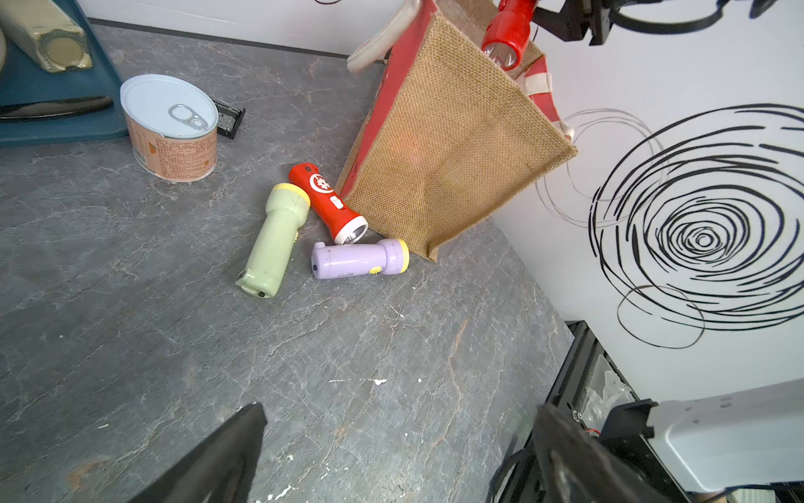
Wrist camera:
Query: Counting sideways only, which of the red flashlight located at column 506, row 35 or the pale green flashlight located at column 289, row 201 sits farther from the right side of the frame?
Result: the pale green flashlight
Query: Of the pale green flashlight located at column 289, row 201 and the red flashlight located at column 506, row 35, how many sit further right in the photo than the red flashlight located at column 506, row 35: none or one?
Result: none
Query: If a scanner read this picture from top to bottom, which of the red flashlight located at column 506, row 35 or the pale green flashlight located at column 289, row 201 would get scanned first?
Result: the red flashlight
